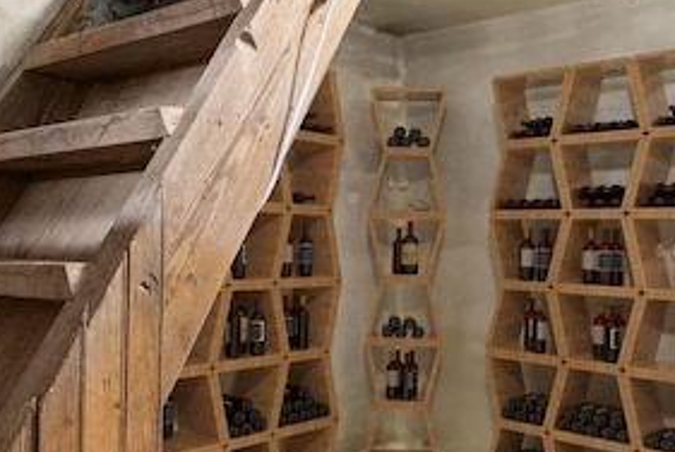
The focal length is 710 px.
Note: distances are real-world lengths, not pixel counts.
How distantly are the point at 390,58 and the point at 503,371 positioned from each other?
6.41 feet

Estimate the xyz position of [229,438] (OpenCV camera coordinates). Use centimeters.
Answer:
(-46, 91, 299)

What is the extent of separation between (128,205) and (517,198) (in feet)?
9.81

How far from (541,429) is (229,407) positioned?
1.47 meters

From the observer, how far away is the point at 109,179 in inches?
57.2

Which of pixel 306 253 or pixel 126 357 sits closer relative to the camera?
pixel 126 357

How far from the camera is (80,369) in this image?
0.91 m

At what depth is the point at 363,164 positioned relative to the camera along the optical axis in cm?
413

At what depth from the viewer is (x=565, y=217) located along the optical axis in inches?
133

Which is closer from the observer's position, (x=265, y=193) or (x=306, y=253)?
(x=265, y=193)

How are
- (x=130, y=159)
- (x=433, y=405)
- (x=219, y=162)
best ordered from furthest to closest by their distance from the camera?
1. (x=433, y=405)
2. (x=130, y=159)
3. (x=219, y=162)

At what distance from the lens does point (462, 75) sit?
4.14m

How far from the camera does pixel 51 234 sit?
1446 millimetres

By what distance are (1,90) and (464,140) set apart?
287cm

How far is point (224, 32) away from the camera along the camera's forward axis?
1334 millimetres

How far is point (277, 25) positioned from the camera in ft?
4.19

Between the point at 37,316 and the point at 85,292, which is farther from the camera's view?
the point at 37,316

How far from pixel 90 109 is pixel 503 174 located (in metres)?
2.42

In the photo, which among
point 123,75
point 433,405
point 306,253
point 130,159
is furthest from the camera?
point 433,405

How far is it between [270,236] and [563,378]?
5.00 feet

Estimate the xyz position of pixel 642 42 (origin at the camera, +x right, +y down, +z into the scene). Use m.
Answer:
(1.47, -0.88, 3.49)

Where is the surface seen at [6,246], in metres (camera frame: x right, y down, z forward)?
(-0.72, 0.05, 1.53)

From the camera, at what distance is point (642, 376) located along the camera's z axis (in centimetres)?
306
